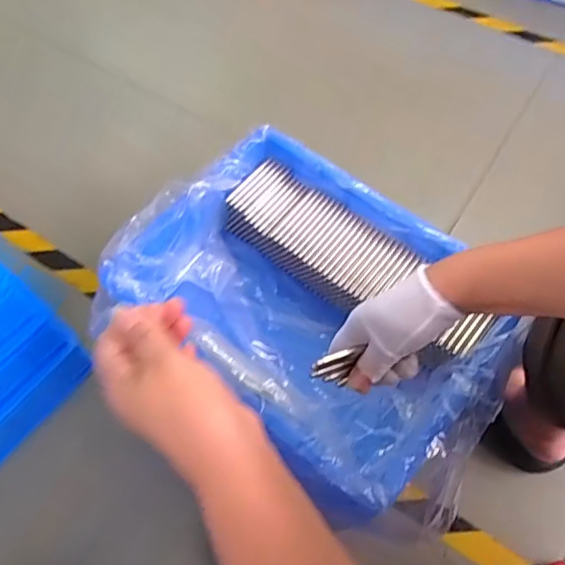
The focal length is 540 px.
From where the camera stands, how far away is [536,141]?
1.299 m

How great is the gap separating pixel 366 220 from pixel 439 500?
0.427 metres

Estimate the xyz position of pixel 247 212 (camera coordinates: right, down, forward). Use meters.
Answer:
(-0.046, -0.092, 0.703)

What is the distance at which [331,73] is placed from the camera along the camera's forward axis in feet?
4.662

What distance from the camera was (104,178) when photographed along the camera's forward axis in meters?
1.070

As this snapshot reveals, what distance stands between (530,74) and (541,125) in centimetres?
12.6

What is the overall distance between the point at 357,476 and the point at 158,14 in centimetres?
136.6

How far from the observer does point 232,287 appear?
715mm

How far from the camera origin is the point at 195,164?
1.071m

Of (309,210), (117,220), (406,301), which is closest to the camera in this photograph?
(406,301)

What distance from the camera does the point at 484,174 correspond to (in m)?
1.400

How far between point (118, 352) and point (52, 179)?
2.757ft

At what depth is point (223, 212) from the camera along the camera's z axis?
71.3 cm

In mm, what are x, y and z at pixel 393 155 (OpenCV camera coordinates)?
(307, -351, 1468)

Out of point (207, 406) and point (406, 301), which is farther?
point (406, 301)

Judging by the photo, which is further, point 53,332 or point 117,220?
point 117,220

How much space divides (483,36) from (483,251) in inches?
39.78

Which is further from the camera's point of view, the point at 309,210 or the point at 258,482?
the point at 309,210

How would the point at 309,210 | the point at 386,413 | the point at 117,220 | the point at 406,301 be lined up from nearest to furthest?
the point at 406,301
the point at 386,413
the point at 309,210
the point at 117,220

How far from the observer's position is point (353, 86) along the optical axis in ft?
4.657

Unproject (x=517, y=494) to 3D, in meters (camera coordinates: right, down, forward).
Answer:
(0.342, 0.309, 0.781)

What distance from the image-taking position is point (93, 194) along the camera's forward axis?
1077 mm

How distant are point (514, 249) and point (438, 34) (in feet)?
3.387
